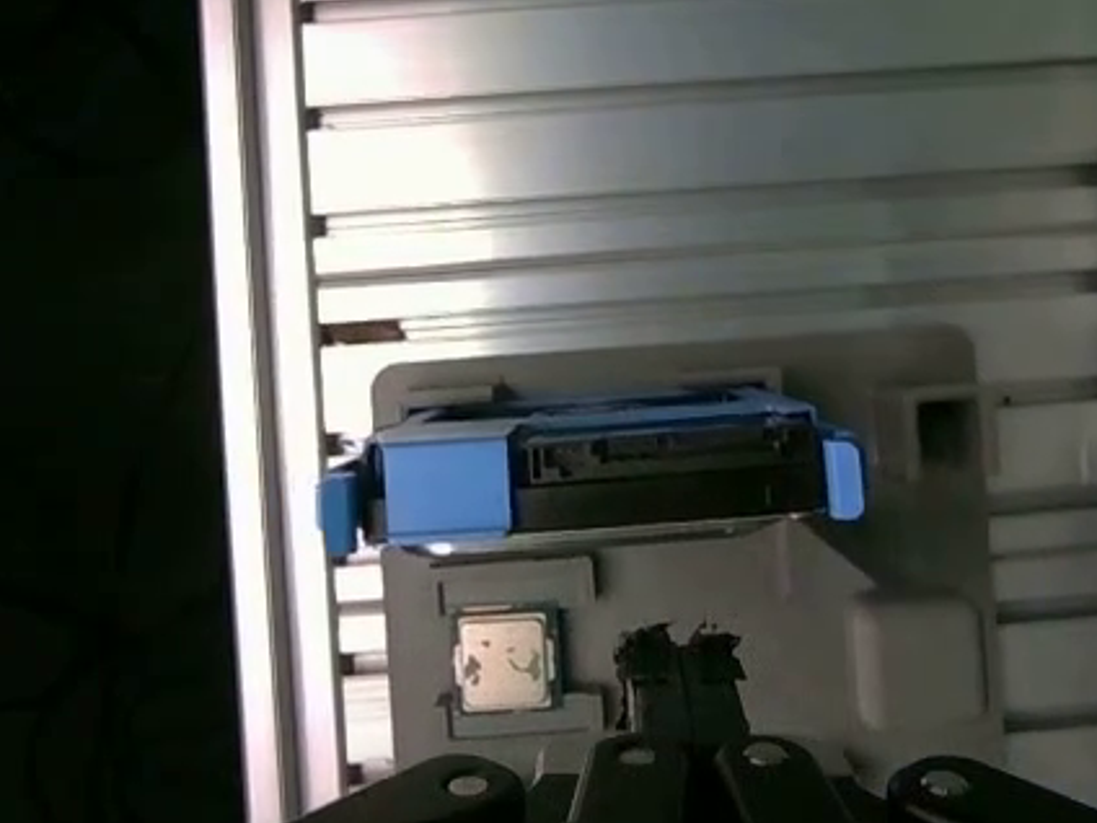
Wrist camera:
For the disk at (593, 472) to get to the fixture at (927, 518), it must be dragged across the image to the right.
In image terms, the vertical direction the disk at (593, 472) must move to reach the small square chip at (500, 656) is down.
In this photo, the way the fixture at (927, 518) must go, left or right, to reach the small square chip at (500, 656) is left.
